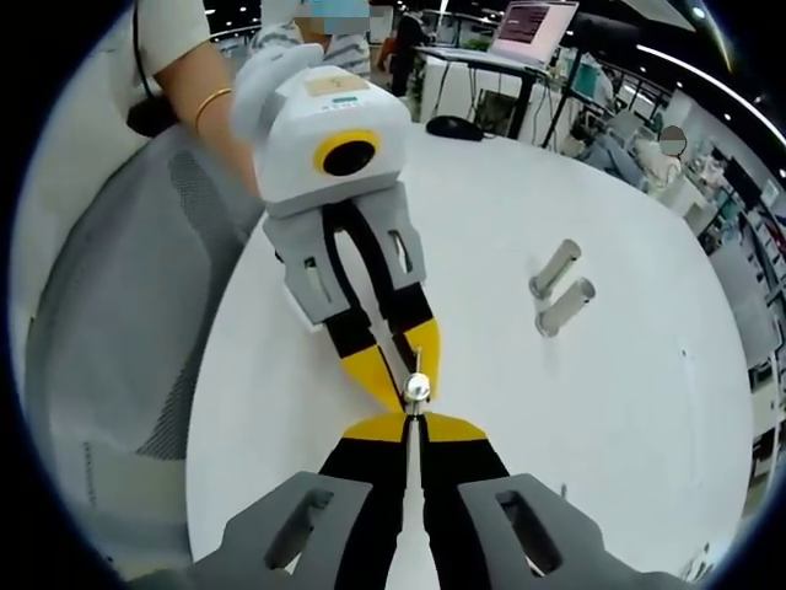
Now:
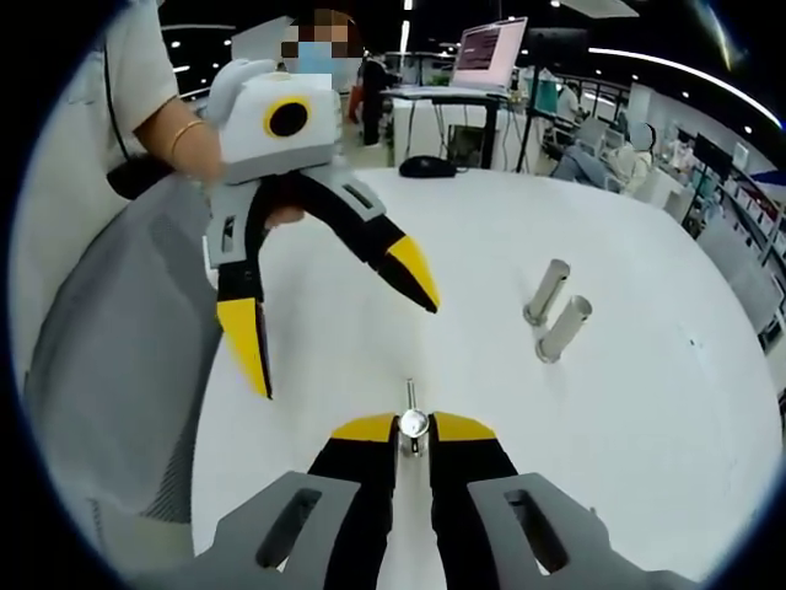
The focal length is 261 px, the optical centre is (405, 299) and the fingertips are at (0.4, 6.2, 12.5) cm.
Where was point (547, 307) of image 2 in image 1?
[553, 283]
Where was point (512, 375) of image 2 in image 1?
[510, 342]
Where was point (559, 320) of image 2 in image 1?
[562, 297]
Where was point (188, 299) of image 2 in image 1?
[200, 237]
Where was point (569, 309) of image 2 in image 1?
[573, 289]
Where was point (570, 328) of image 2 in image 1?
[571, 307]
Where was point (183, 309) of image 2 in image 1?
[196, 248]
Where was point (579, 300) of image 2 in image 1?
[584, 283]
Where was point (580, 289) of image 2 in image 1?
[587, 272]
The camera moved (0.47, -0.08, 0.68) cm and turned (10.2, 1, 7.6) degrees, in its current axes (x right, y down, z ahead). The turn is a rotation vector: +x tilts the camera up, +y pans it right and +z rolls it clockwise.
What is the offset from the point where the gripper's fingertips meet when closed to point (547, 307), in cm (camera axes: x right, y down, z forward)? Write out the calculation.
Match in image 1: (553, 283)
Lens distortion: too large to triangulate
Depth by eye: about 20.9 cm
Right of the camera: about 12.6 cm
Down from the camera: about 0.7 cm
From the fingertips = (right, down, depth) - fingertips = (12.6, 0.7, 20.9) - (0.4, 6.2, 12.5) = (12.2, -5.5, 8.4) cm
If I closed now, would that point be between the fingertips? no
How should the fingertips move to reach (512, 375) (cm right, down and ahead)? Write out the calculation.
Match in image 1: (510, 342)
Lens distortion: small
Without the rotation = (510, 342) rotated by (-10.2, -1, -7.6) degrees = (517, 376)
Parallax in x = 517 - 512 = 5 px, too small to triangulate
Depth by eye: about 19.0 cm
Right of the camera: about 8.5 cm
Down from the camera: about 6.1 cm
From the fingertips = (right, down, depth) - fingertips = (8.5, 6.1, 19.0) - (0.4, 6.2, 12.5) = (8.1, -0.1, 6.5) cm
If I closed now, would that point be between the fingertips? no
